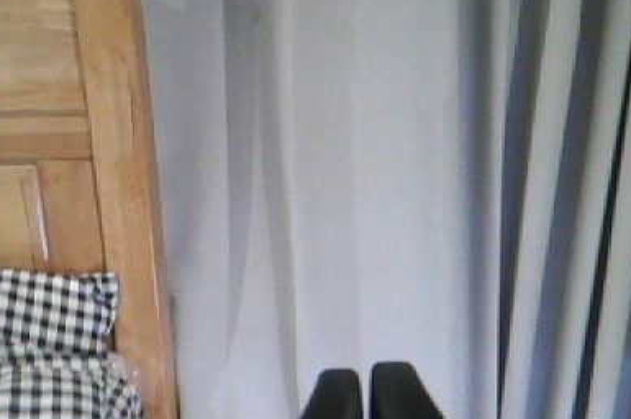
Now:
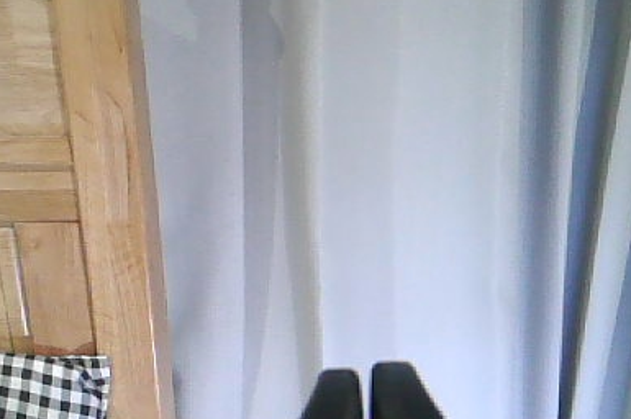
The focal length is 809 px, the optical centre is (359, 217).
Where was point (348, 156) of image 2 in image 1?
[314, 108]
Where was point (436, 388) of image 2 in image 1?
[392, 307]
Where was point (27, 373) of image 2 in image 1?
[48, 288]
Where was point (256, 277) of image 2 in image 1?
[238, 214]
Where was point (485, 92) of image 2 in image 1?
[429, 54]
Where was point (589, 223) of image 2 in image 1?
[522, 170]
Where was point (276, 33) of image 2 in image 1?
[253, 5]
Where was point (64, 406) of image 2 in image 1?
[80, 314]
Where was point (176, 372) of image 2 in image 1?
[171, 294]
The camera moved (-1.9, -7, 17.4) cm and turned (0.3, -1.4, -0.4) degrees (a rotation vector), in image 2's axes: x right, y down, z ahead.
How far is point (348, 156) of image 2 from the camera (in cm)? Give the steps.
Same point in image 1: (314, 108)
Lens distortion: small
Corrected for the turn = (314, 108) rotated by (-0.3, 1.4, 0.4) degrees = (335, 112)
Parallax in y = 112 − 156 = -44 px
Pixels from centre = 112 − 217 = -105 px
Depth = (focal length × move down − pixels from centre × move ahead) / parallax = (809 × (-7) − (-105) × 17.4) / (-44) = (-5663 − (-1827)) / (-44) = -3836 / (-44) = 87.2 cm
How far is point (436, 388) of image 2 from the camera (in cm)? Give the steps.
Same point in image 1: (392, 307)
Lens distortion: small
Corrected for the turn = (392, 307) rotated by (-0.3, 1.4, 0.4) degrees = (411, 312)
Parallax in y = 312 − 388 = -76 px
Pixels from centre = 312 − 217 = 95 px
Depth = (focal length × move down − pixels from centre × move ahead) / parallax = (809 × (-7) − 95 × 17.4) / (-76) = (-5663 − 1653) / (-76) = -7316 / (-76) = 96.3 cm
